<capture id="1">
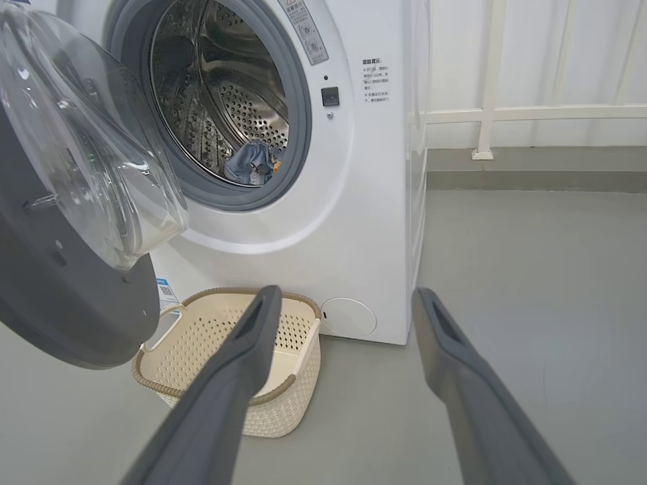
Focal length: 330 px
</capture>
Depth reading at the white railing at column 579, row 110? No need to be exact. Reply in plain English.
Depth: 103 cm.

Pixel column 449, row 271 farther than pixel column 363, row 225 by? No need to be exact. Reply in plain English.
31 cm.

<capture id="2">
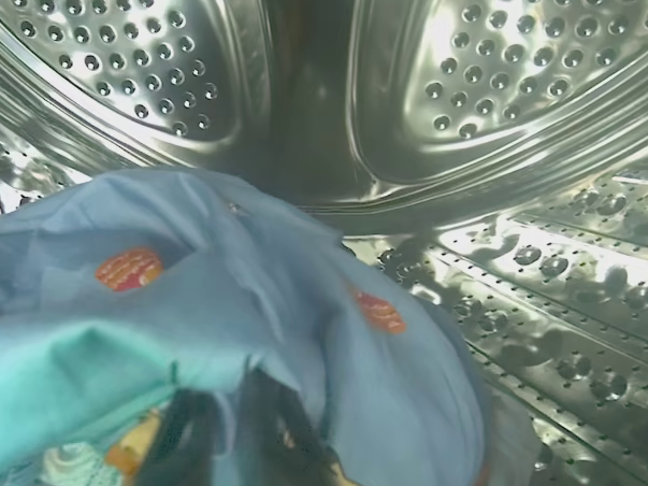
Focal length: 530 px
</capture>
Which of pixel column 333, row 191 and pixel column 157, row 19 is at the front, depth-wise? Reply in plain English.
Should be pixel column 157, row 19.

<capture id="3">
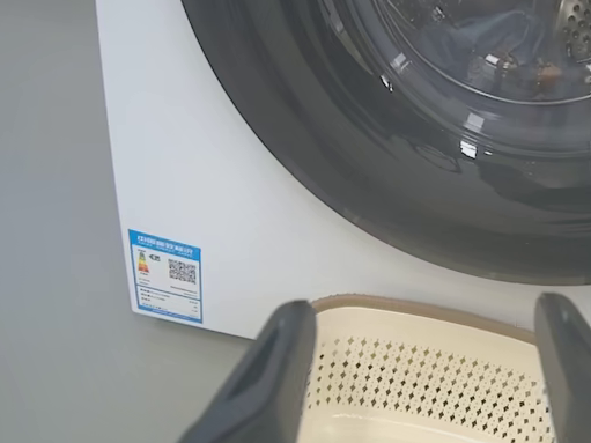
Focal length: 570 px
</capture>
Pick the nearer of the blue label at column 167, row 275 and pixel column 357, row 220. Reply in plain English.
Pixel column 357, row 220 is closer.

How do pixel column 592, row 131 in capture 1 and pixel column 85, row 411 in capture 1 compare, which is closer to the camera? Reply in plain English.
Looks like pixel column 85, row 411 in capture 1.

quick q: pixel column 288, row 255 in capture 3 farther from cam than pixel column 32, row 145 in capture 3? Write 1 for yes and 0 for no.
0

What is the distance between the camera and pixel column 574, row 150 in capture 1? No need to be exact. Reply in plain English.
It's roughly 115 cm from the lens.

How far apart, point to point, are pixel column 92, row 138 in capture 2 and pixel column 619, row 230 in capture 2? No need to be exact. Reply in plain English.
33 cm or so.

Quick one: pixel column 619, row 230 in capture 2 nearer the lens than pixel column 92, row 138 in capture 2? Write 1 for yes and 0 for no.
1

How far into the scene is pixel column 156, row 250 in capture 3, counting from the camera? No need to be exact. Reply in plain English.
I'd estimate 55 cm.

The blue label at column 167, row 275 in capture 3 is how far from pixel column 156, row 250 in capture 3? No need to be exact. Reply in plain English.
Roughly 3 cm.

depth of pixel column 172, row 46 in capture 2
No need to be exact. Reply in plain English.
I'd estimate 33 cm.

